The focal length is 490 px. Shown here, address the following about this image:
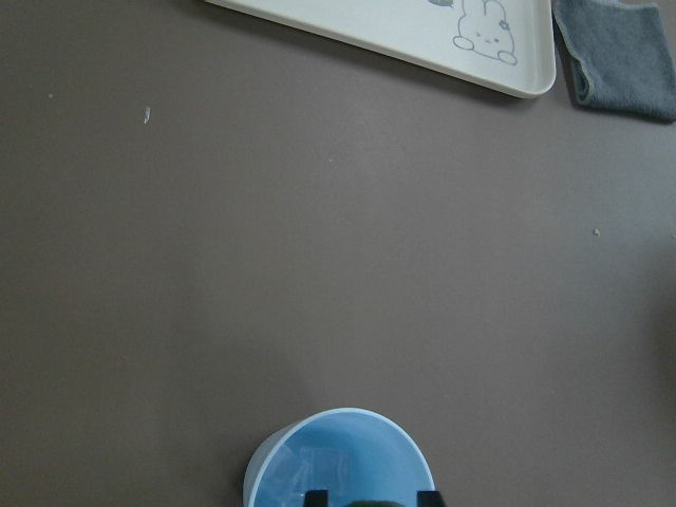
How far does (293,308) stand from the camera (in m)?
0.287

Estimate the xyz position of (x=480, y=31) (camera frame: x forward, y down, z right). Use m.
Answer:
(0.400, -0.184, 0.115)

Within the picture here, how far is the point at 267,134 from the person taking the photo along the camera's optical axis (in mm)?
314

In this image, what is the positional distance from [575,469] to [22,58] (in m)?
0.417

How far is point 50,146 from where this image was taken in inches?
10.60

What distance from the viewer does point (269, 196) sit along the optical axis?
302mm

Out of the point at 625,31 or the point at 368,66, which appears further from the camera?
the point at 625,31

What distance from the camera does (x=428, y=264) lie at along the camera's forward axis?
0.325 meters

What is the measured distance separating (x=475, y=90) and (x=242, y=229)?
0.721 ft

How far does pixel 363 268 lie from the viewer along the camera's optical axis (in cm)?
30.8

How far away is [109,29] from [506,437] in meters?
0.352

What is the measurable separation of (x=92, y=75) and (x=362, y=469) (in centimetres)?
26.8

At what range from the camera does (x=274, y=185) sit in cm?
30.5

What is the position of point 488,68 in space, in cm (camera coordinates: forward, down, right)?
(39.1, -15.0, 11.9)

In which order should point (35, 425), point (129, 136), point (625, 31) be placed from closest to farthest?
point (35, 425), point (129, 136), point (625, 31)

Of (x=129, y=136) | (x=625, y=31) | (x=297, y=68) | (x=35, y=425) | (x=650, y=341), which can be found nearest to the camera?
(x=35, y=425)

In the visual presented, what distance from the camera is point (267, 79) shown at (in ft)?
1.067

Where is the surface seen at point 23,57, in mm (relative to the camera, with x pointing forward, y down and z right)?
(278, -113, -179)

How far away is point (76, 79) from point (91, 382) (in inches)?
6.81

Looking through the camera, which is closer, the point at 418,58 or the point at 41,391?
the point at 41,391

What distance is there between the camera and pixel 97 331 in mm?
251

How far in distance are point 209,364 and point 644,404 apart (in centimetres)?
30.3

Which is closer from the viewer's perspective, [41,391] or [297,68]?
[41,391]
